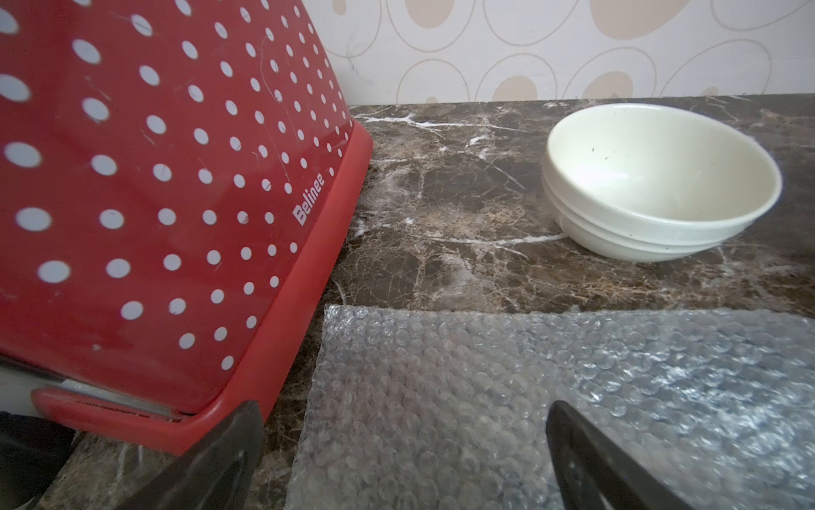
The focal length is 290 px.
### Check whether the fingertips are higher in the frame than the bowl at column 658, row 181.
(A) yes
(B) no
B

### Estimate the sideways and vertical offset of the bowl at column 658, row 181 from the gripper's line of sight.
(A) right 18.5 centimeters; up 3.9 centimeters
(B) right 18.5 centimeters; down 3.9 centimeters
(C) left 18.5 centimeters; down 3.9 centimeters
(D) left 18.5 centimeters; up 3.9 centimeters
A

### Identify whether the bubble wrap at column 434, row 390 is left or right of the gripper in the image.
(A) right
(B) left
A

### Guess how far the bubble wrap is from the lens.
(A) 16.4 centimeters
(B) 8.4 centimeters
A

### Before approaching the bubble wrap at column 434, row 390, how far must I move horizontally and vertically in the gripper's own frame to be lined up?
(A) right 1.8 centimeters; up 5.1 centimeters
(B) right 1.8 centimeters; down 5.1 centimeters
B

